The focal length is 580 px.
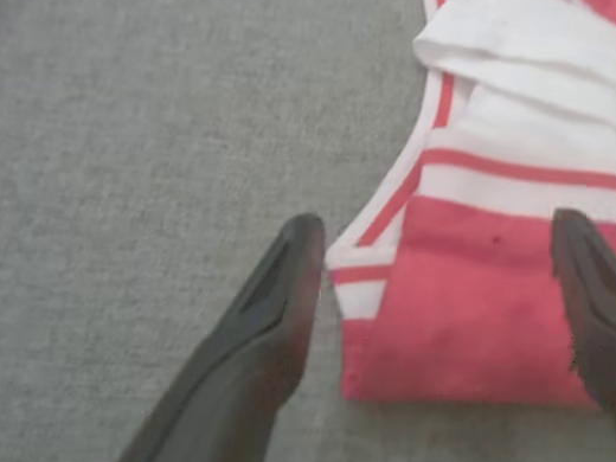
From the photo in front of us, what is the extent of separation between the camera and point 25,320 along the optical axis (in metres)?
0.126

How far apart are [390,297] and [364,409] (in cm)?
2.4

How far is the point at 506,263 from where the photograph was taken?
0.118 m

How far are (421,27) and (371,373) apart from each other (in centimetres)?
10.9

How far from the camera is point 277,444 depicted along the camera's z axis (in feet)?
0.382

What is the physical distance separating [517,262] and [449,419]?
0.116 feet

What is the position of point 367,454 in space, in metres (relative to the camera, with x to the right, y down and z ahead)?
(0.012, 0.043, 0.116)

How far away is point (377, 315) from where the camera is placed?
11.3 centimetres

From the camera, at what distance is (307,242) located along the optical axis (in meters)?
0.098

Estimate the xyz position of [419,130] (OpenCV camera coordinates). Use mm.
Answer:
(29, -26, 146)

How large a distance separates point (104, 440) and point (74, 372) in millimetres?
14

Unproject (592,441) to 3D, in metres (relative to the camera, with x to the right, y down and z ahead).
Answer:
(0.060, 0.045, 0.117)

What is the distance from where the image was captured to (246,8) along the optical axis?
6.67 inches

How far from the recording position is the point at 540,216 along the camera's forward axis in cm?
12.3

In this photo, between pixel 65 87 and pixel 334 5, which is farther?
pixel 334 5

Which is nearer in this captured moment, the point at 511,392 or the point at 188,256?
the point at 511,392

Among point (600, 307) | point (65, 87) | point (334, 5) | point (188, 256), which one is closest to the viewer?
point (600, 307)

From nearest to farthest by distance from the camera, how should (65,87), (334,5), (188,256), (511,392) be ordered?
(511,392)
(188,256)
(65,87)
(334,5)

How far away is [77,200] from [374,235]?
6.5 cm

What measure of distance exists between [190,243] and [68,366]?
0.032 meters

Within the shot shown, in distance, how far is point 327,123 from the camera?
150 millimetres

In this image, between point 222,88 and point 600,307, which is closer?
point 600,307

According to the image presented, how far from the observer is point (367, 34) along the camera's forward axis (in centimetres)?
16.7
